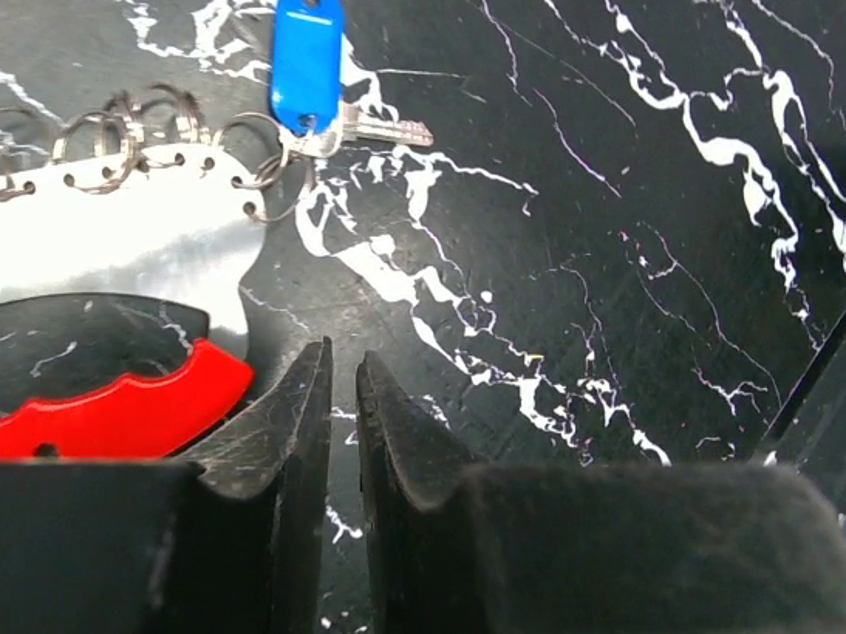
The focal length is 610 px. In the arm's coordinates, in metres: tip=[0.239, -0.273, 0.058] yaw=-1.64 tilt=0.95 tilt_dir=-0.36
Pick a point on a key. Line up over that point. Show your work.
Key: pixel (307, 53)
Going straight down, the gripper lands at: (293, 349)
Gap right in the picture ≈ 0.003 m
Gap up in the picture ≈ 0.091 m
Picture right, in the arm's axes = (cos(yaw), sin(yaw)) = (cos(-1.64), sin(-1.64)) = (-0.069, -0.998)
Picture up, in the arm's axes = (-sin(yaw), cos(yaw)) = (0.998, -0.069)
Move = gap right · picture right + gap up · picture up = 0.003 · (-0.069, -0.998) + 0.091 · (0.998, -0.069) = (0.091, -0.009) m
Goal = tip + move = (0.239, -0.273) + (0.091, -0.009) = (0.330, -0.282) m
Distance to move = √(0.091² + (-0.009)²) = 0.091 m
Lined up already (within 0.02 m)? 0.091 ≥ 0.02, so no
